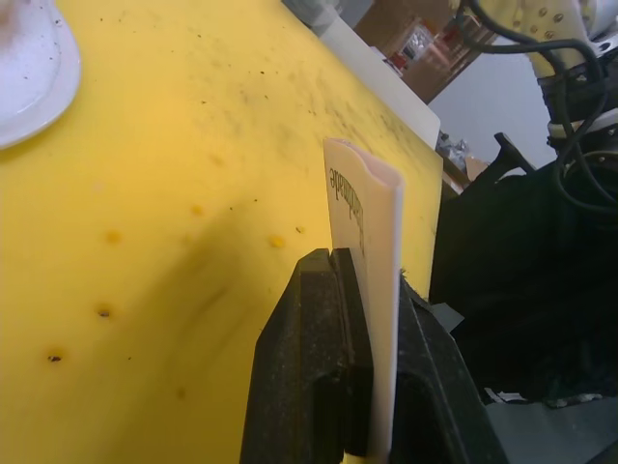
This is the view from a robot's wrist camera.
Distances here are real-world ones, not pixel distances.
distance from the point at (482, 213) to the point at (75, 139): 0.849 m.
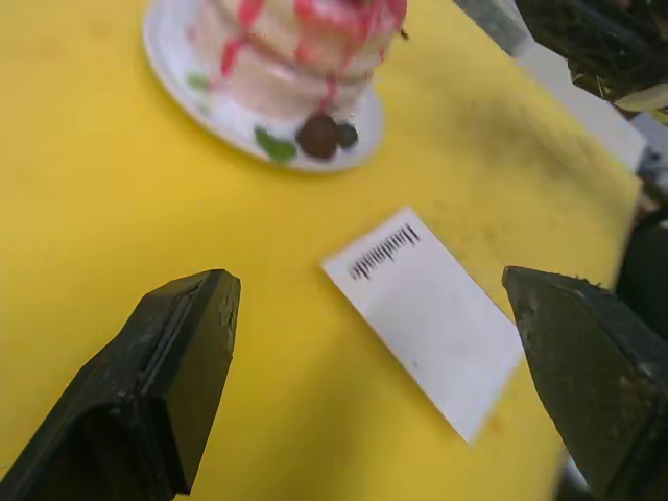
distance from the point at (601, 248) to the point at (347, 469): 0.280 m.
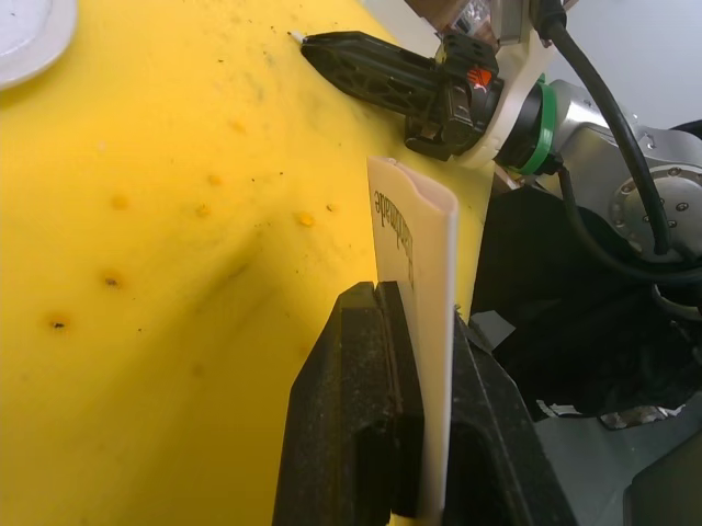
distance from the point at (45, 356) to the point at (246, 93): 0.129 m.
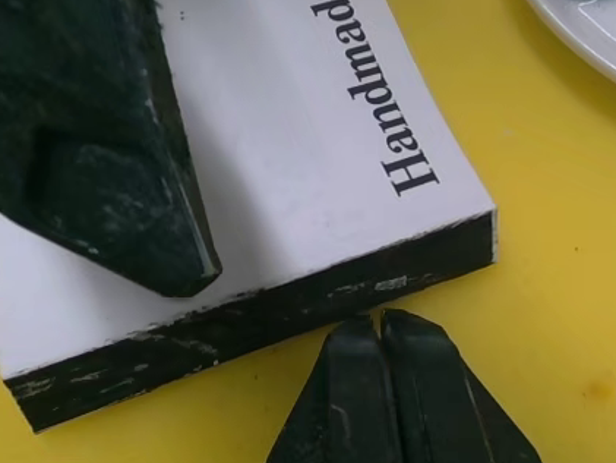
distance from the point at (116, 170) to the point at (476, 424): 0.050 m.
